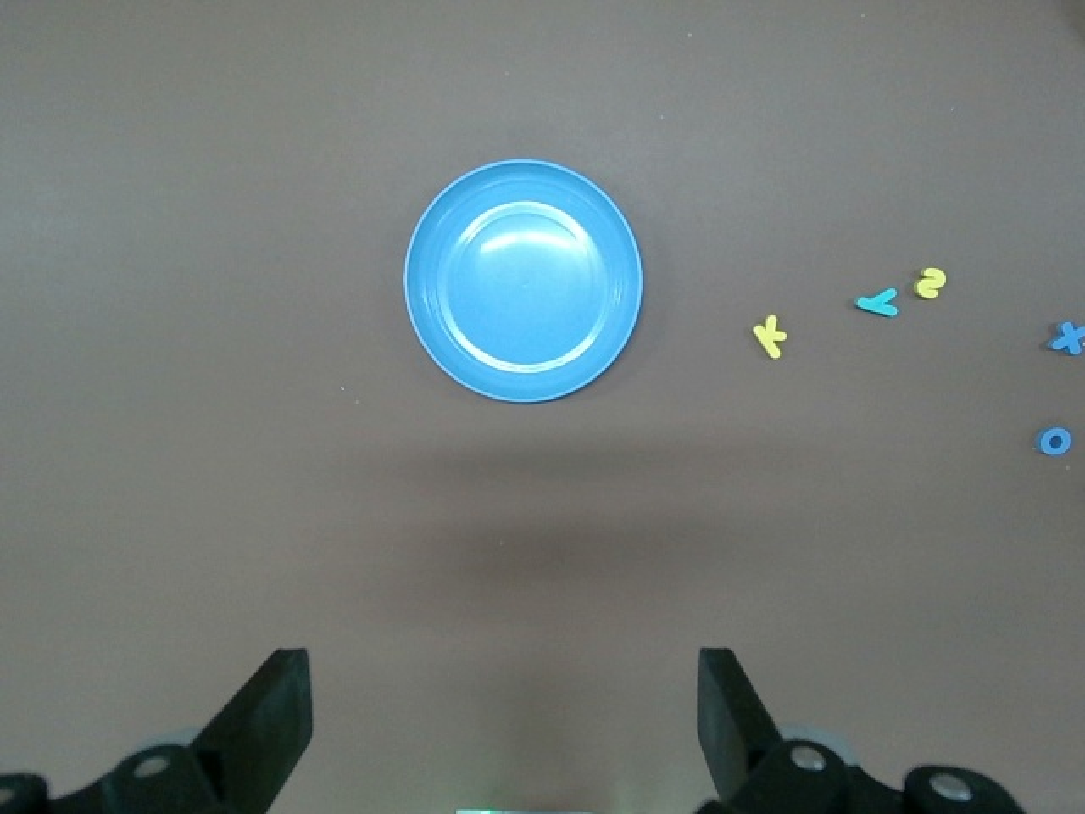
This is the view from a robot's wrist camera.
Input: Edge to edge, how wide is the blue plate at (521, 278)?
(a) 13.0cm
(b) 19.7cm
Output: b
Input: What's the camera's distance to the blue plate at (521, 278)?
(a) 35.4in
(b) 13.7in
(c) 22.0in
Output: c
